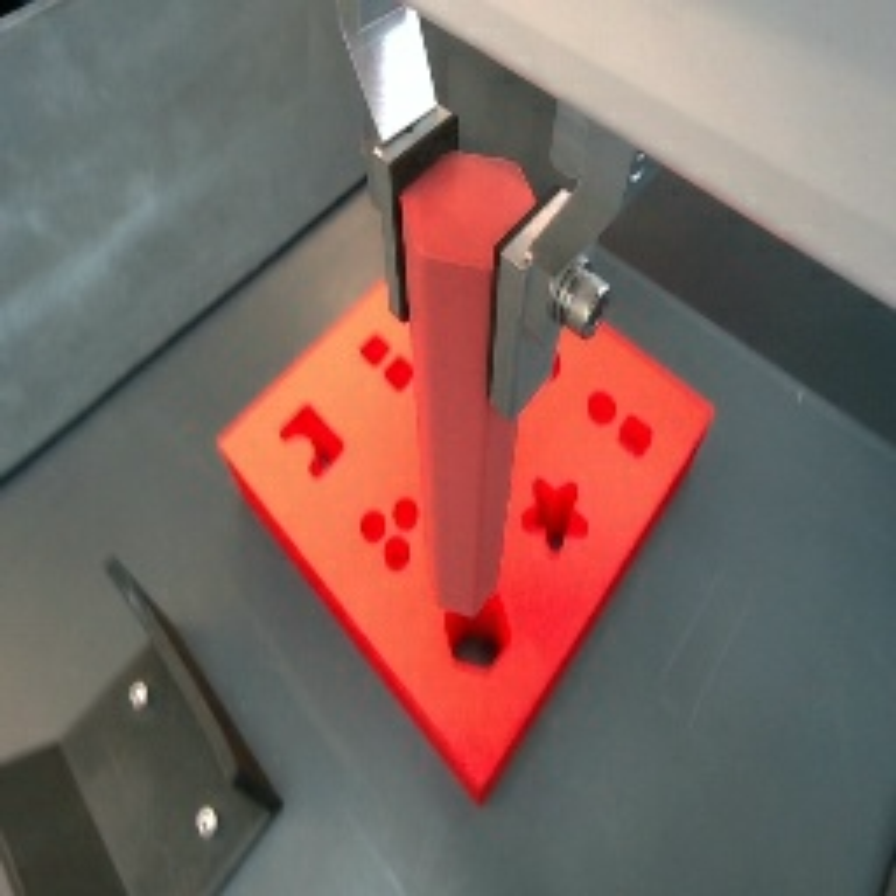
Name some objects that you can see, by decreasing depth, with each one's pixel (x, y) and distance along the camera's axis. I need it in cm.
red board with holes: [327, 456], 37.7 cm
black metal bracket: [152, 789], 30.2 cm

